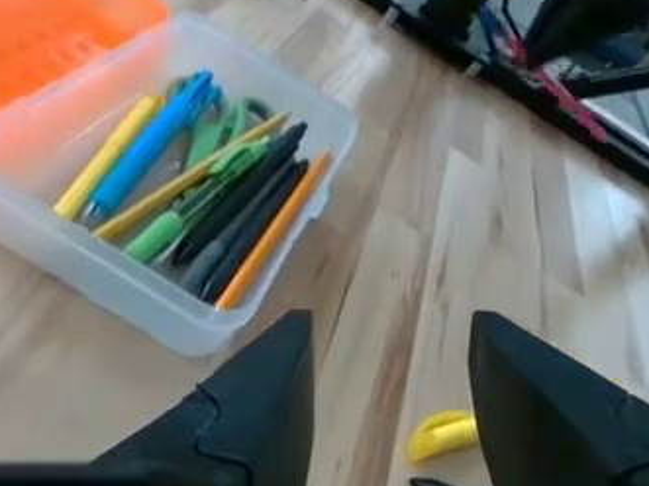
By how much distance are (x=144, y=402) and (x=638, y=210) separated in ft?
1.93

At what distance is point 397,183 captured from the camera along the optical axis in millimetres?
457

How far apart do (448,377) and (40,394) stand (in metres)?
0.20

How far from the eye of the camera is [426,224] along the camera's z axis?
1.437 ft

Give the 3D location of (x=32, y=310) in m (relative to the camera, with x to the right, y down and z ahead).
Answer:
(-0.114, 0.026, 0.251)

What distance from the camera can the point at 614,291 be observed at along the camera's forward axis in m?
0.51

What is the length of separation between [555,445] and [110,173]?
0.884 feet

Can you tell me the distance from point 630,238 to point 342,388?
423mm

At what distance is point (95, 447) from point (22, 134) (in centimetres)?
14.3

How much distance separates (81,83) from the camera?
0.31m

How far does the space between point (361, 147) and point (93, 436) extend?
298 millimetres

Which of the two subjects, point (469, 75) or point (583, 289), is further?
point (469, 75)

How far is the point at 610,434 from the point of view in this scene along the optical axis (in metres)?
0.07

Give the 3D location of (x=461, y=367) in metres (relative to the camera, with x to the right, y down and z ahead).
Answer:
(0.076, 0.069, 0.351)

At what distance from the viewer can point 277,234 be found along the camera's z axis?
0.33m

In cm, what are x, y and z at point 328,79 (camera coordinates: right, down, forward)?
(0.3, -13.5, 52.1)

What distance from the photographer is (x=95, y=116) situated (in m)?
0.33

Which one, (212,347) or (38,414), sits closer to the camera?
(38,414)

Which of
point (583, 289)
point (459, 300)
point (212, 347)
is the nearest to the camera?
point (212, 347)

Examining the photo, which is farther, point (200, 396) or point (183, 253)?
point (183, 253)

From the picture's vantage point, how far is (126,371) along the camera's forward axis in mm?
253

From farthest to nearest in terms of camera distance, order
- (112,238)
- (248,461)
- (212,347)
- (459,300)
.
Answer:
(459,300) → (112,238) → (212,347) → (248,461)

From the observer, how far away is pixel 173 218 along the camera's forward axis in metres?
0.29
